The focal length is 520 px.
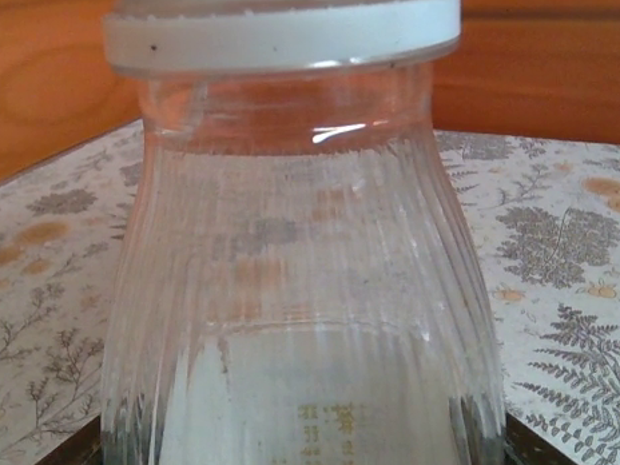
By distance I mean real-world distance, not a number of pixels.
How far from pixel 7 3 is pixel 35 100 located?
10.5cm

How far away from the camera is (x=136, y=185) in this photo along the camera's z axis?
0.500m

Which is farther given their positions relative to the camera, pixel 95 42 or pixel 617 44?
pixel 95 42

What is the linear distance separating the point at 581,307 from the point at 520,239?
3.35 inches

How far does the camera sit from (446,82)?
2.072 ft

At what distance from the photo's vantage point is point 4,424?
0.243m

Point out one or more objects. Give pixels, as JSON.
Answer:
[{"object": "shorter clear bottle", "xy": [293, 366]}]

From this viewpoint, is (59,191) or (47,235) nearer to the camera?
(47,235)

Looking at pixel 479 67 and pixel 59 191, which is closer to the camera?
pixel 59 191

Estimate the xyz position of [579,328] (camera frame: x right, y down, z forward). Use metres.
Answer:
(0.153, 0.054, 0.299)

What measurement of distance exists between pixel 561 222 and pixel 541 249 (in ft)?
0.164

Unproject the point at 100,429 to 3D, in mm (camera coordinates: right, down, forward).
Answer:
(-31, 29, 74)

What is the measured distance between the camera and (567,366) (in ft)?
0.892

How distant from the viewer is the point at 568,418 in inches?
9.52

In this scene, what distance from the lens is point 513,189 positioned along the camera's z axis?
1.543 ft

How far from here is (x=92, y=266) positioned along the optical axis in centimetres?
36.9

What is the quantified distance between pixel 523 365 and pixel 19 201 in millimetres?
444

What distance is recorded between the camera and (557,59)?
58.4 cm
